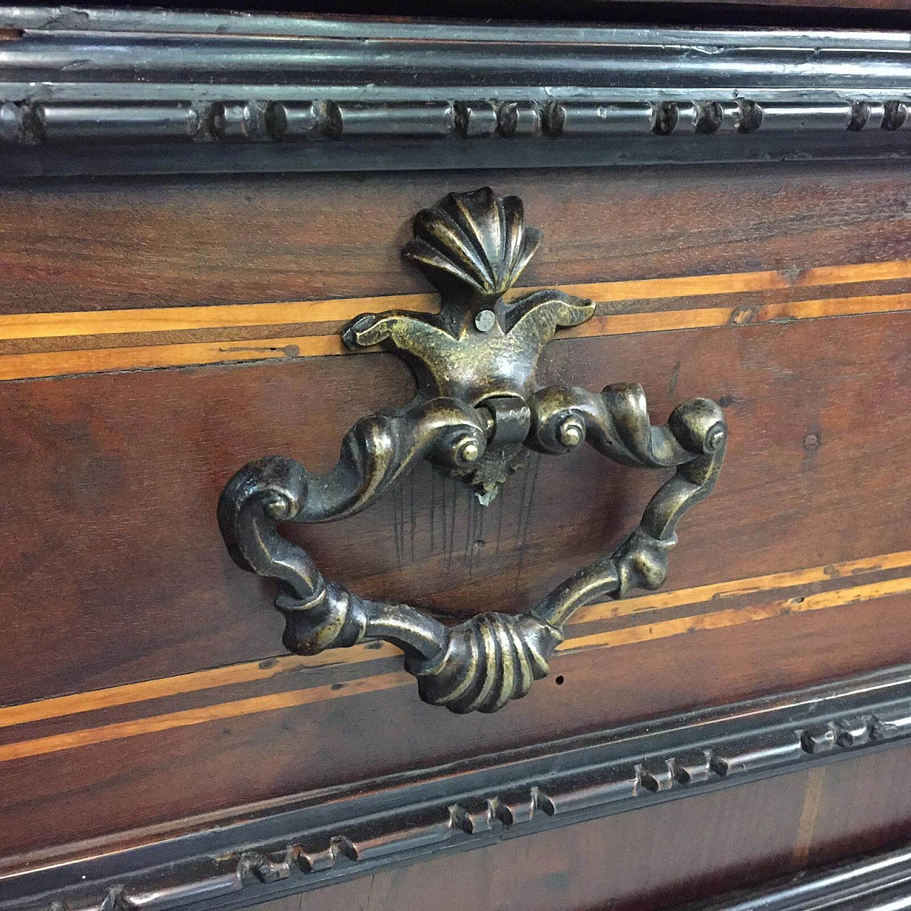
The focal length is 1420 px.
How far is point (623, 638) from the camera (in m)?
0.409
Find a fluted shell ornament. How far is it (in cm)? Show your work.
Pixel: (474, 243)
Endpoints: (403, 250), (541, 236)
Size in the image = sqrt((541 - 403)^2 + (250 - 236)^2) = 139 px
Real size: about 3.2 cm
Depth = focal length * real size / size in the image = 1420 * 3.2 / 139 = 32.7 cm
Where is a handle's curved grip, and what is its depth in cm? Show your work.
Pixel: (441, 438)
Endpoints: (240, 566), (718, 471)
Size in the image = sqrt((718 - 240)^2 + (566 - 471)^2) = 487 px
Real size: about 11.8 cm
Depth = focal length * real size / size in the image = 1420 * 11.8 / 487 = 34.4 cm
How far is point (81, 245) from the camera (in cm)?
30.9
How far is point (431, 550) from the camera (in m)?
0.371
